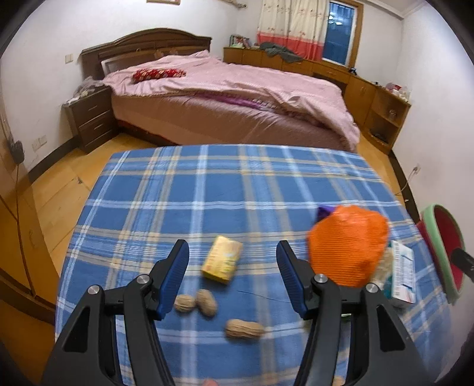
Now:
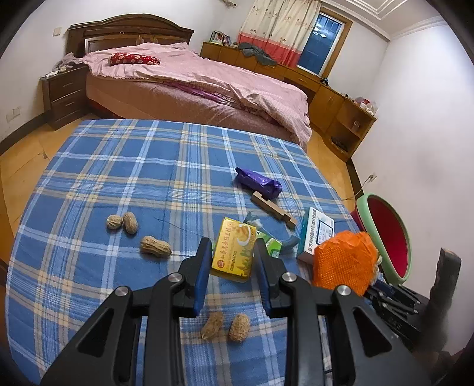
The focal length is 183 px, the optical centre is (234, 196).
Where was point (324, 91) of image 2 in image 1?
[354, 82]
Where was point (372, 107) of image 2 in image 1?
[405, 92]
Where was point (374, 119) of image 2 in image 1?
[408, 105]
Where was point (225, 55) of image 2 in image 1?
[248, 57]
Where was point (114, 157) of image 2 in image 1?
[163, 204]
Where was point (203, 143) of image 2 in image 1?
[268, 171]
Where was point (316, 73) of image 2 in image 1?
[342, 63]
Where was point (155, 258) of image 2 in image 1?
[244, 340]
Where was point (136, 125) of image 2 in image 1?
[180, 155]
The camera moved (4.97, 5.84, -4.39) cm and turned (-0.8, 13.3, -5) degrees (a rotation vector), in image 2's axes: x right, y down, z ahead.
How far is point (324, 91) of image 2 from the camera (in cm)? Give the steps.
In image 1: (354, 82)
Lens distortion: too large to triangulate
Depth by eye ≈ 234.1 cm
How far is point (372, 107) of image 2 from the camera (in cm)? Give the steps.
In image 1: (405, 92)
Lens distortion: too large to triangulate
Depth by eye ≈ 171.8 cm
